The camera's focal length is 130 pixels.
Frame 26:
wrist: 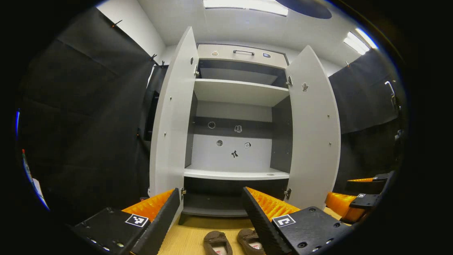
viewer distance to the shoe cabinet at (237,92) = 626 millimeters.
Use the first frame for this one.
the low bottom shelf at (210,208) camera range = 429 millimeters.
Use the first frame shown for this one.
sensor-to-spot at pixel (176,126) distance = 339 millimeters.
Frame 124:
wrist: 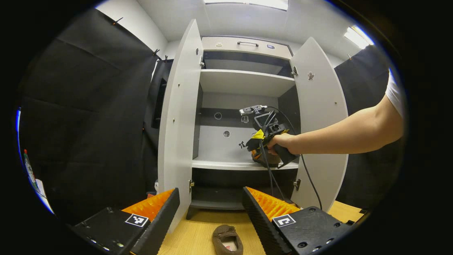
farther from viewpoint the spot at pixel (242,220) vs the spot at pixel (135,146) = The spot at pixel (135,146).
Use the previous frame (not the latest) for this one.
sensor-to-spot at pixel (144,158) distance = 730 millimeters.
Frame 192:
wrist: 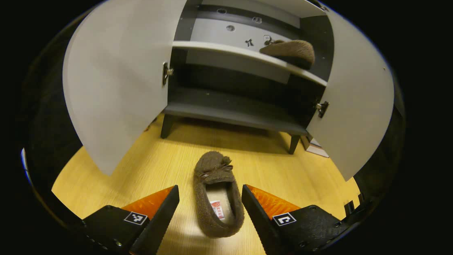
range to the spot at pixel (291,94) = 473 millimeters.
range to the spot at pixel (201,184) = 183 millimeters.
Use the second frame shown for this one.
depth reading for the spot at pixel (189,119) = 408 millimeters.
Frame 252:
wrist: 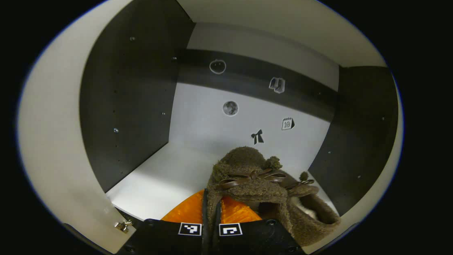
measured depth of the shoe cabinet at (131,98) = 173 millimeters.
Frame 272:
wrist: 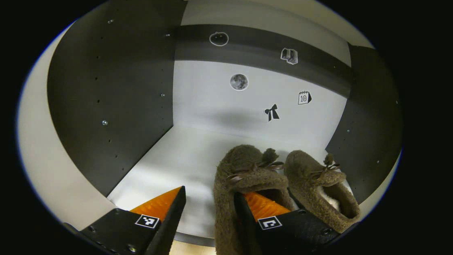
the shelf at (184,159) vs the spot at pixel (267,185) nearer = The spot at pixel (267,185).
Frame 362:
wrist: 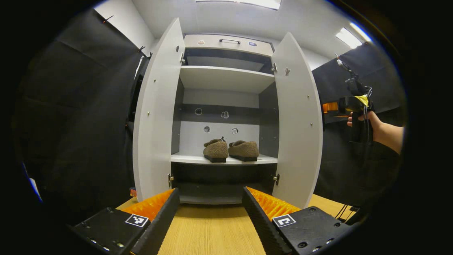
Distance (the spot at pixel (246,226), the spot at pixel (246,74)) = 729 millimeters.
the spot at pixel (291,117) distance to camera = 423 millimeters.
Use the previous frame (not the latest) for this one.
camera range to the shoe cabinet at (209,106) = 323 millimeters.
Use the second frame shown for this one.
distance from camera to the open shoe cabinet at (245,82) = 598 millimeters.
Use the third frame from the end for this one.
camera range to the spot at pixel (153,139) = 289 millimeters.
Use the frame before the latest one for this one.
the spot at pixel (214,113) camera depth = 332 millimeters.
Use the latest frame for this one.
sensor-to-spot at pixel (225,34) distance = 558 millimeters.
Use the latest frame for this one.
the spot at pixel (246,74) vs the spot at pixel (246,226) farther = The spot at pixel (246,74).
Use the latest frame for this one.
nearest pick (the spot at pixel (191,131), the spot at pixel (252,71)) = The spot at pixel (252,71).
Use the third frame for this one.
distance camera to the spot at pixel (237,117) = 313 millimeters.
